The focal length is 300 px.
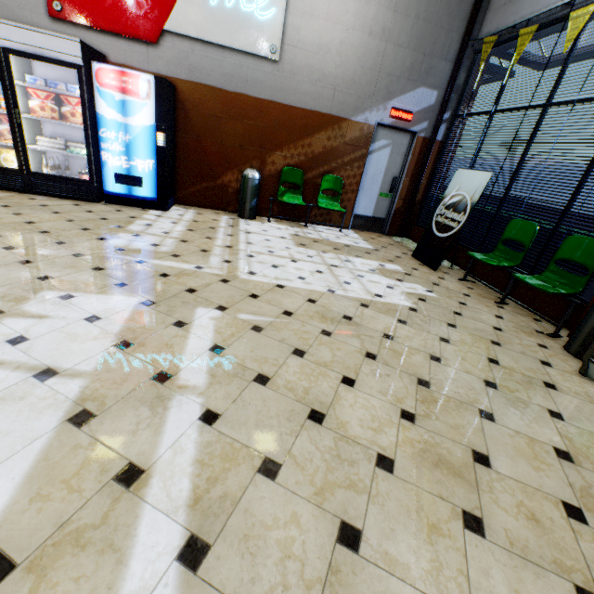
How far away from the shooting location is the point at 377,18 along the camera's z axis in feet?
17.8

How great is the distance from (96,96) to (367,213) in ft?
18.2

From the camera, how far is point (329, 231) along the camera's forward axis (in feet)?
21.7

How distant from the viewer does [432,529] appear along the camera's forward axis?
134 centimetres

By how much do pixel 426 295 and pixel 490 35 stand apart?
513cm

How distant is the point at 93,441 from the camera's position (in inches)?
55.9

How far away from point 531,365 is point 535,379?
0.86 feet

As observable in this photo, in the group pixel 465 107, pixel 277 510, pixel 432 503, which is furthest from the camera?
pixel 465 107

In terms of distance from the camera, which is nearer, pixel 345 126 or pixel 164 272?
pixel 164 272

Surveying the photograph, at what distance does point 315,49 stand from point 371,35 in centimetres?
110

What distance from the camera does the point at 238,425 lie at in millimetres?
1644

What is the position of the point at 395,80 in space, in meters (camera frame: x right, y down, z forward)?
(1.97, -4.32, 5.93)

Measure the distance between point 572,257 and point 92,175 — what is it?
7.14 metres

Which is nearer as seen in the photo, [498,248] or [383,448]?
[383,448]

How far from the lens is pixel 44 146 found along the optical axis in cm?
496

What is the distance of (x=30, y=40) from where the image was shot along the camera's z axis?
416 centimetres

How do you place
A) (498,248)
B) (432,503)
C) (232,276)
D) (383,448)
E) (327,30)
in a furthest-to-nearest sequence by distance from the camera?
1. (327,30)
2. (498,248)
3. (232,276)
4. (383,448)
5. (432,503)

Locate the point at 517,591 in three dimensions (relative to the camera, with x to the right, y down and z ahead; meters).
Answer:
(0.88, 1.17, 1.18)

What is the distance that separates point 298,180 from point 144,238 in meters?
3.53

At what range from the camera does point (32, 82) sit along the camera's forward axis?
4.46 m

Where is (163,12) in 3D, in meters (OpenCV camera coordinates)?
(-2.19, -4.68, 4.89)

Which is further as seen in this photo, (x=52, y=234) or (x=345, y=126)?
(x=345, y=126)

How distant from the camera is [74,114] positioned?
4.81 m
